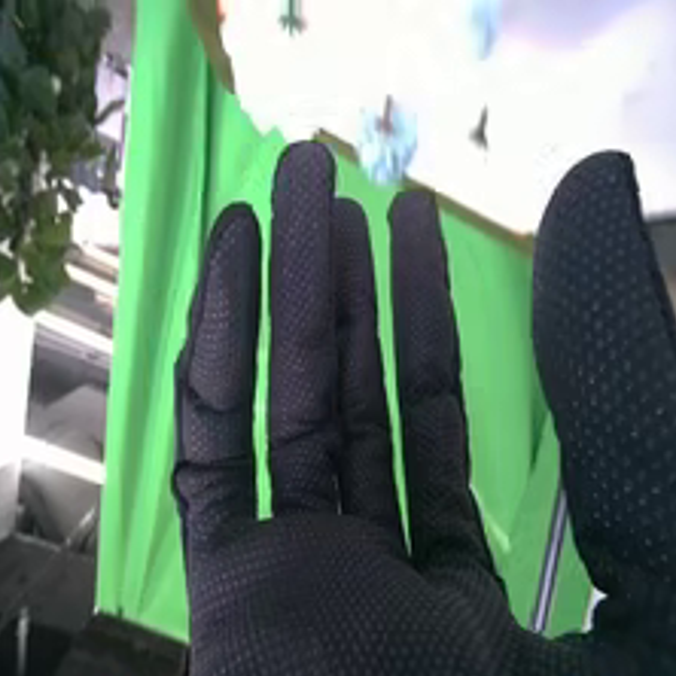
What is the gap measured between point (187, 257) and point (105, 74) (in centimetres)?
186.9

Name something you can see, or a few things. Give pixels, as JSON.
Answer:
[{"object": "pale blue flower", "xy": [388, 141]}]

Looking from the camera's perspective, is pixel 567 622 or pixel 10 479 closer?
pixel 567 622

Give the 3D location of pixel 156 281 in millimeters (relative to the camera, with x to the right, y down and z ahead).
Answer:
(-627, -110, 1191)

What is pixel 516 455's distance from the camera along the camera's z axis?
1303 millimetres

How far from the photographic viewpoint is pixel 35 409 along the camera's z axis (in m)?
3.08

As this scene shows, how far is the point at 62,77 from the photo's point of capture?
2.12m

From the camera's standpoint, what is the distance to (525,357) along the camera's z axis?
4.216ft

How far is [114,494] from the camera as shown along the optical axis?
3.944ft

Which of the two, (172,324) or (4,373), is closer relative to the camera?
(172,324)

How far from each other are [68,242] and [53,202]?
0.616 feet

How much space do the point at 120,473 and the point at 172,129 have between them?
0.69 m

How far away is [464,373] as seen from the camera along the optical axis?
1.25 meters

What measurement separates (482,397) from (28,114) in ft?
8.61

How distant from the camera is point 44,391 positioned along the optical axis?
3.12m

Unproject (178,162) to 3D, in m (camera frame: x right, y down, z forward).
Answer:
(-0.547, -0.337, 1.176)

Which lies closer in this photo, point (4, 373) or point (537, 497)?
point (537, 497)

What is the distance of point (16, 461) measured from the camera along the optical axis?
9.104 ft
